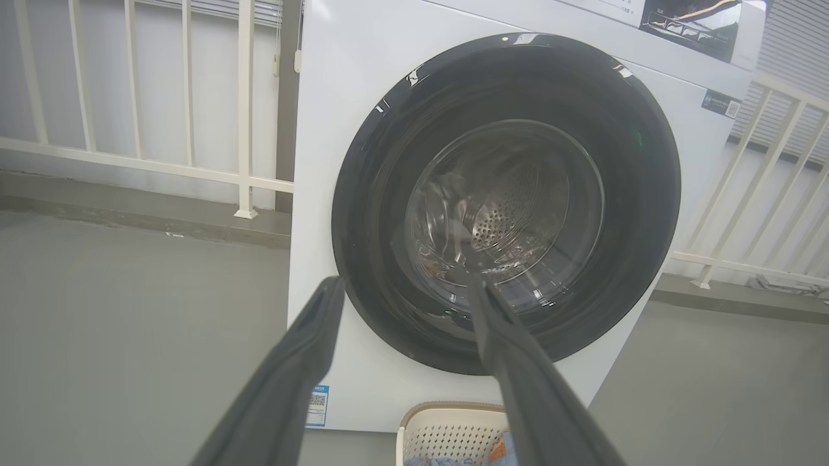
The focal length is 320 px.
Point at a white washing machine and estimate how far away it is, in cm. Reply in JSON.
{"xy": [513, 125], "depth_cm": 41.1}
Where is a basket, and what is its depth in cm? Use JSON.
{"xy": [447, 429], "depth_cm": 57.7}
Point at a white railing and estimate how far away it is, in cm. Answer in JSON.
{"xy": [243, 178], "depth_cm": 127.5}
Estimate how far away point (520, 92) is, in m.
0.38
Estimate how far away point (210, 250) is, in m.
1.17
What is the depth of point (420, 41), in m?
0.36
